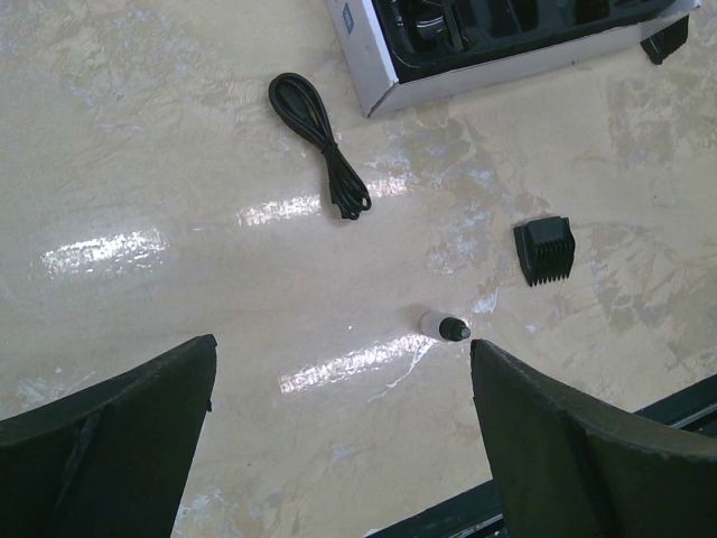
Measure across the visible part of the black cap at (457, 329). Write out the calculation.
Actual size ≈ 2.1 cm
Edges: (439, 329), (469, 329)
Size in the image = 469 − 439 = 30 px
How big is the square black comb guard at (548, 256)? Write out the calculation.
Actual size ≈ 5.3 cm
Edges: (539, 220), (554, 280)
Size in the image = √((554 − 539)² + (280 − 220)²) = 62 px
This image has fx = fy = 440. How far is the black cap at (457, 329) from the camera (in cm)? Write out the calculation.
Distance from the camera = focal length × actual size / size in the image = 440 × 2.1 / 30 = 30.8 cm
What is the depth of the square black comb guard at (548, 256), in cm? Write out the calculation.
Distance from the camera = focal length × actual size / size in the image = 440 × 5.3 / 62 = 37.6 cm
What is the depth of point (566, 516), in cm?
8.0
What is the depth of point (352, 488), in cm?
32.2
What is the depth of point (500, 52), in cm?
29.2
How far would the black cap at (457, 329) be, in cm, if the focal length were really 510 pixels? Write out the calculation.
Distance from the camera = focal length × actual size / size in the image = 510 × 2.1 / 30 = 35.7 cm
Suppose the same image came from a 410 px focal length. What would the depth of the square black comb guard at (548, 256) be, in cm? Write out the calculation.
Distance from the camera = focal length × actual size / size in the image = 410 × 5.3 / 62 = 35.0 cm
